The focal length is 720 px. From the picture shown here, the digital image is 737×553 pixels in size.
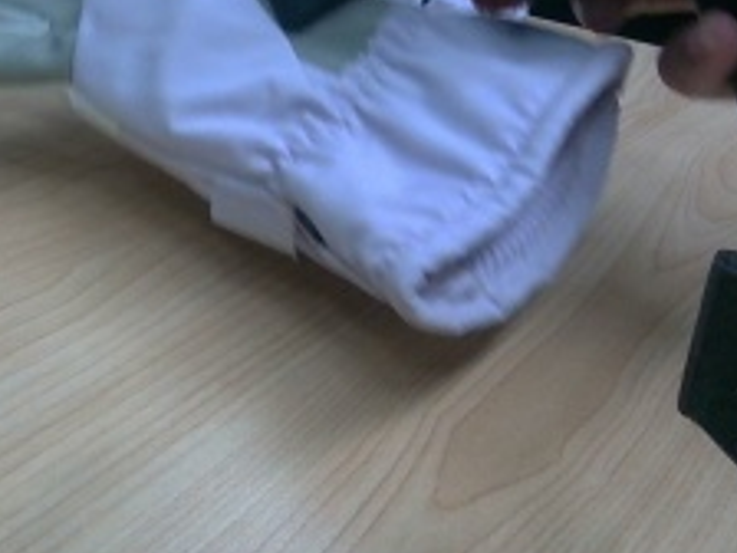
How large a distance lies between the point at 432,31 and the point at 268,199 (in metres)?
0.06

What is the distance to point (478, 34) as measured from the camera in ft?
0.62

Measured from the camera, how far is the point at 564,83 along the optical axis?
0.590 ft

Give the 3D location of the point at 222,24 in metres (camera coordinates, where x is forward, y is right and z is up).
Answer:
(0.200, -0.042, 0.073)

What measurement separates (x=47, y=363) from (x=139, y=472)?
0.05 meters

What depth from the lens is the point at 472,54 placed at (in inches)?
7.32

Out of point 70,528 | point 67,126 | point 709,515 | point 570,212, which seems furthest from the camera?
point 67,126

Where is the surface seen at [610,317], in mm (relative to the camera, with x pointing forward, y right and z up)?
(222, 70, -12)

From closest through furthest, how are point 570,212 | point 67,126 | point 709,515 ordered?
1. point 709,515
2. point 570,212
3. point 67,126

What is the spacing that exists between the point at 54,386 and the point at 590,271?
0.550ft

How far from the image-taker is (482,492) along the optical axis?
0.17 meters

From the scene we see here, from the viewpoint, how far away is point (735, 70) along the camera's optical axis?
18.4cm

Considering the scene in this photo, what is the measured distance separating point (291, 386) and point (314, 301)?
0.121 feet

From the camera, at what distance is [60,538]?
141 mm

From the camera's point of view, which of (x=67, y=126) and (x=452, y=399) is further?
(x=67, y=126)

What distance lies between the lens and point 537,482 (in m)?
0.17

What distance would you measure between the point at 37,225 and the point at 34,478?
0.11 metres

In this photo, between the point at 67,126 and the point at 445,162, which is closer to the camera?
the point at 445,162

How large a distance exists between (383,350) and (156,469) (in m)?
0.07

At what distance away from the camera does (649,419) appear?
19.0 cm

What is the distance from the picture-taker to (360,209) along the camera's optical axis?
169mm

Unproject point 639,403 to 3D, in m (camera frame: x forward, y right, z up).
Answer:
(0.194, 0.068, -0.032)

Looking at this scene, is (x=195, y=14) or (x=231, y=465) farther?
(x=195, y=14)
